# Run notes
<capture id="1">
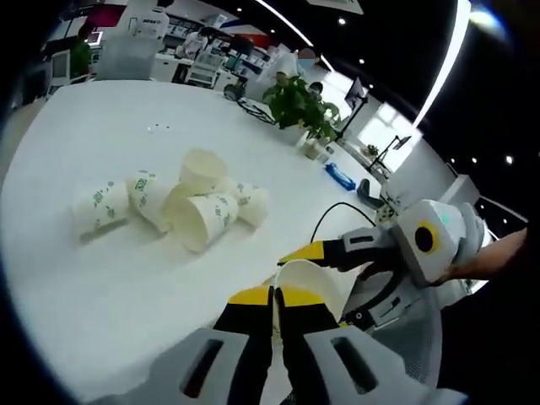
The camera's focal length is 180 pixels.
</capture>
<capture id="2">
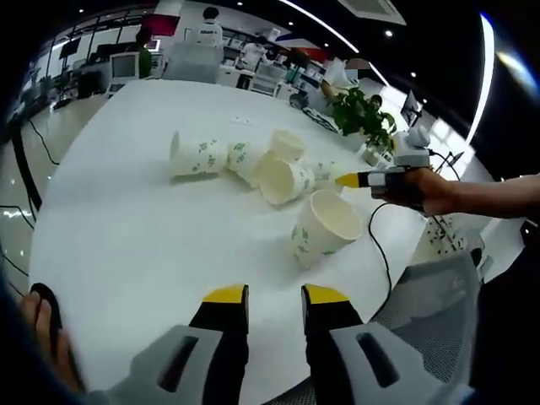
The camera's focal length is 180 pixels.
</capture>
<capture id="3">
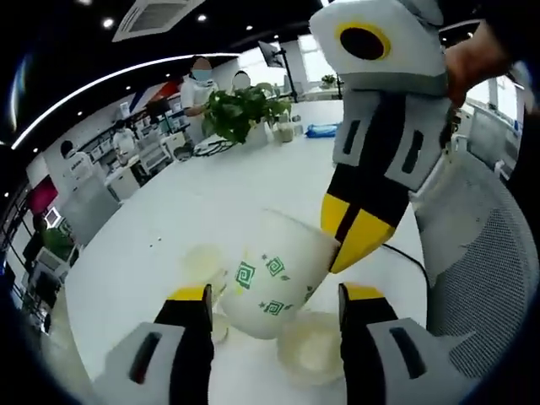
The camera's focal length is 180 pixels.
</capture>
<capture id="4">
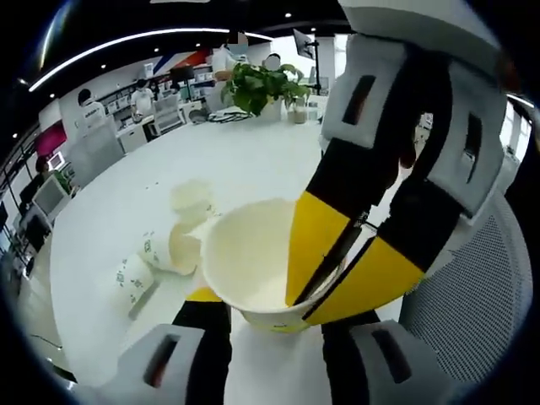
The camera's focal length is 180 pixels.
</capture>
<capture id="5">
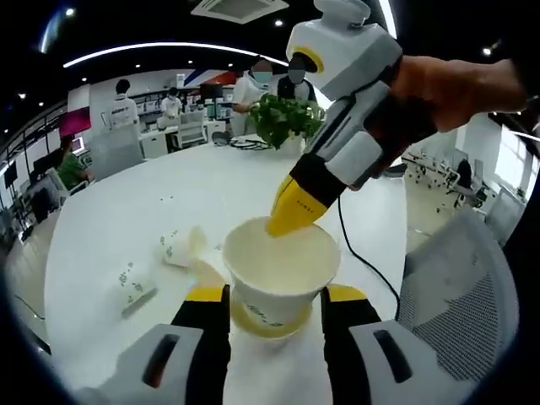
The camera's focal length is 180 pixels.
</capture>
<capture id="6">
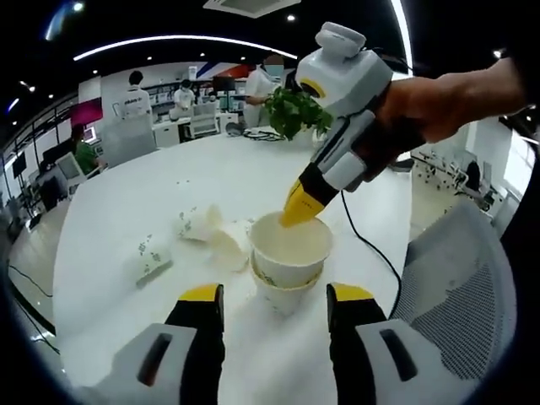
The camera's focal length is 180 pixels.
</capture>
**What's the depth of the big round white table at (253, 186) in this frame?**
About 502 mm

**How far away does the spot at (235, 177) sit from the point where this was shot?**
About 543 mm

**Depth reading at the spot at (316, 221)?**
About 173 mm

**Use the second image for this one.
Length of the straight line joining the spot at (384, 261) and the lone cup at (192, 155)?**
About 406 mm

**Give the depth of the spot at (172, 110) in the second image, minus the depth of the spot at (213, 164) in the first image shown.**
167 mm

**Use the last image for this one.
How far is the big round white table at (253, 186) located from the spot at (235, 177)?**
About 80 mm

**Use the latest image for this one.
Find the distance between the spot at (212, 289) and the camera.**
About 92 mm

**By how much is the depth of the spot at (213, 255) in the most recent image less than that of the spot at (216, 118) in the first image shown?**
332 mm

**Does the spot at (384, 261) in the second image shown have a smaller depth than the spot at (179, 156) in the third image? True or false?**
True

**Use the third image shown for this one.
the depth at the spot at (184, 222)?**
About 449 mm

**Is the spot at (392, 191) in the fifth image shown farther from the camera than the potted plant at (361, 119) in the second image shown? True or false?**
False

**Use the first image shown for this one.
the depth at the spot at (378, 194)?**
About 1241 mm

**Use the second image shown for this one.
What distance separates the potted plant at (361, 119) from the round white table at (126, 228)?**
About 893 mm

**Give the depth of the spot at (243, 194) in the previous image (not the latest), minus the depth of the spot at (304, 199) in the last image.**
349 mm

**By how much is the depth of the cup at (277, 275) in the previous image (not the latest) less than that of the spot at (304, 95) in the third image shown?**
3068 mm

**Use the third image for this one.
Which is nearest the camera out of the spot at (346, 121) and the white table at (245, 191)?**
The spot at (346, 121)

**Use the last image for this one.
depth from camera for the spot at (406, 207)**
About 432 mm

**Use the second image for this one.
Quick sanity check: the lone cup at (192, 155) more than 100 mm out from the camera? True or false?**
True

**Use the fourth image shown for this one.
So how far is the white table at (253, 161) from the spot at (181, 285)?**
About 358 mm

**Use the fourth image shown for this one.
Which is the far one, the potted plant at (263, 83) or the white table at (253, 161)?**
The potted plant

